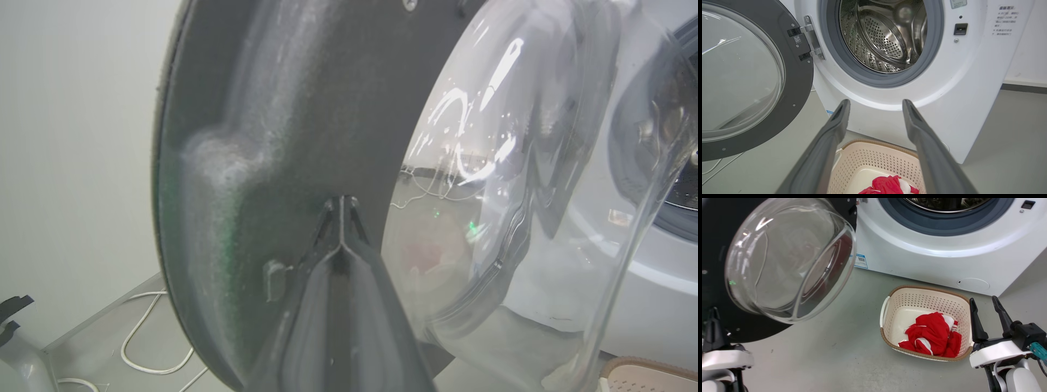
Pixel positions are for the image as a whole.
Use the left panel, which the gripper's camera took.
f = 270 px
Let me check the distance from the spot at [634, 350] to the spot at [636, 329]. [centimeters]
~5.9 centimeters

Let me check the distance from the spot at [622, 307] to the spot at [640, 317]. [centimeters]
~3.1 centimeters

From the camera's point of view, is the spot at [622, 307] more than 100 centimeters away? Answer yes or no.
no

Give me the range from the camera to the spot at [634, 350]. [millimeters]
~461 millimeters

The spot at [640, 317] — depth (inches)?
~16.9 inches

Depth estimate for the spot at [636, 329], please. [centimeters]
~44.3 centimeters

